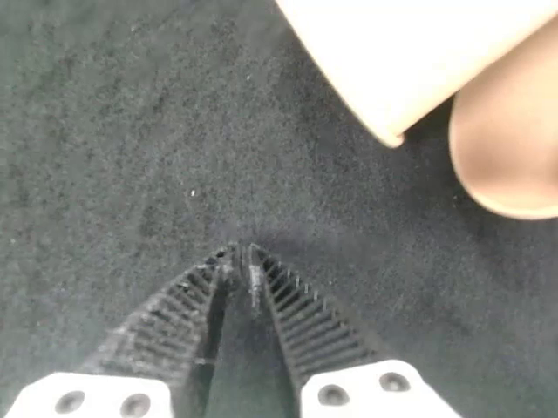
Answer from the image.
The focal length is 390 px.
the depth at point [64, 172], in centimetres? Around 12.7cm.
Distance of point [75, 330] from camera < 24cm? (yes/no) yes
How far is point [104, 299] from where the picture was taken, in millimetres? 127mm or so.
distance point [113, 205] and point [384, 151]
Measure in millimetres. The distance is about 95mm.
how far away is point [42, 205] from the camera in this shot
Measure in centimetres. I'd say 12.6cm.
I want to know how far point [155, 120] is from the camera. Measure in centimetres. 13.2cm from the camera.
